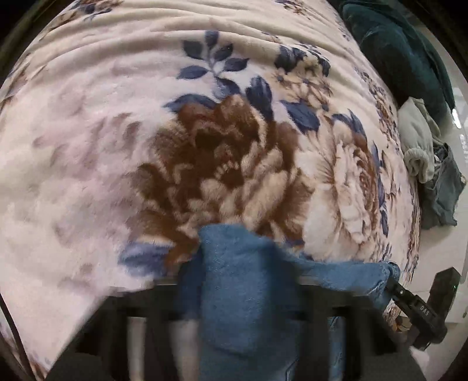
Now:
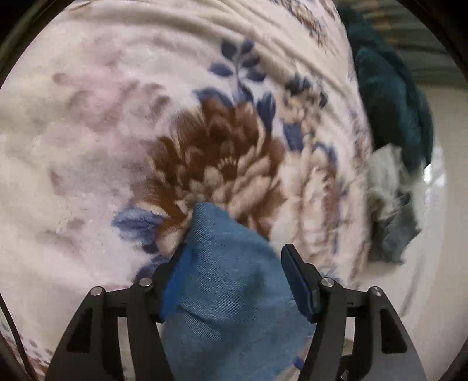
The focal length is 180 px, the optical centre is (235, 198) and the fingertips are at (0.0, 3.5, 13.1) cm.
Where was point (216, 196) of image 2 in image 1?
[224, 210]
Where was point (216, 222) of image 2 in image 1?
[226, 245]
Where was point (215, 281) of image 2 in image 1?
[236, 310]
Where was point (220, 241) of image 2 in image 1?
[234, 267]
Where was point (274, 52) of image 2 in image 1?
[247, 34]
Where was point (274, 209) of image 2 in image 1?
[301, 206]
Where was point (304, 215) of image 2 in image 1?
[340, 202]
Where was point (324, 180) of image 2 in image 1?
[355, 156]
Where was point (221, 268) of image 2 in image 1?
[240, 295]
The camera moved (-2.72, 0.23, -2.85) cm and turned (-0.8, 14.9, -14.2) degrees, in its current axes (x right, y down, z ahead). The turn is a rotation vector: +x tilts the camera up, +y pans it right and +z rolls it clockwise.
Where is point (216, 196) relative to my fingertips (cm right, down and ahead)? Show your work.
Match in image 1: (224, 210)
Lens distortion: small
With the camera's turn undone = (224, 210) rotated by (0.8, -14.9, 14.2) degrees = (173, 199)
Parallax in x = 173 - 216 = -43 px
Pixels from centre = 173 - 235 = -62 px
Depth = (focal length · move right - pixels from centre · move ahead) / parallax = (180 · (-2.72) - (-62) · (-2.85)) / (-43) = (-489.6 - 176.7) / (-43) = -666.3 / (-43) = 15.5 cm
Right of the camera = (x - centre x) · depth / focal length = (216 - 235) · 15.5 / 180 = -1.6 cm
Down from the camera = (y - centre y) · depth / focal length = (196 - 198) · 15.5 / 180 = -0.2 cm
Offset = (right, down, depth) - fingertips = (-1.6, -0.2, 15.5) - (0.0, 3.5, 13.1) = (-1.6, -3.7, 2.4) cm
Between the fingers? no
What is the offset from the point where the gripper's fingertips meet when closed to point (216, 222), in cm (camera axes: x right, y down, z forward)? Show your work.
Match in image 1: (226, 245)
Lens distortion: small
With the camera's turn undone = (226, 245) rotated by (0.8, -14.9, 14.2) degrees = (166, 235)
Parallax in x = 166 - 216 = -50 px
Pixels from centre = 166 - 235 = -69 px
Depth = (focal length · move right - pixels from centre · move ahead) / parallax = (180 · (-2.72) - (-69) · (-2.85)) / (-50) = (-489.6 - 196.65) / (-50) = -686.25 / (-50) = 13.7 cm
Right of the camera = (x - centre x) · depth / focal length = (216 - 235) · 13.7 / 180 = -1.4 cm
Down from the camera = (y - centre y) · depth / focal length = (222 - 198) · 13.7 / 180 = 1.8 cm
Offset = (right, down, depth) - fingertips = (-1.4, 1.8, 13.7) - (0.0, 3.5, 13.1) = (-1.4, -1.7, 0.6) cm
Between the fingers? maybe
